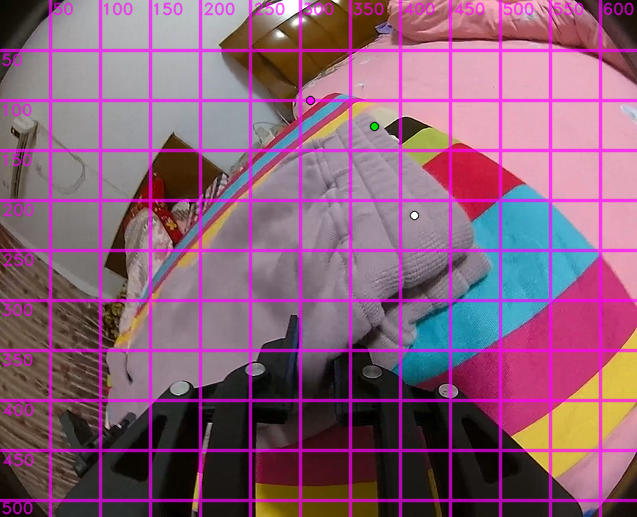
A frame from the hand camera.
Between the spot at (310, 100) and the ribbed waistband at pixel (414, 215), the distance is 94.3 cm.
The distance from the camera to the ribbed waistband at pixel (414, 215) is 9.6 cm.
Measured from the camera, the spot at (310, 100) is 80.3 cm away.
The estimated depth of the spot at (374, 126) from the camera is 15.0 cm.
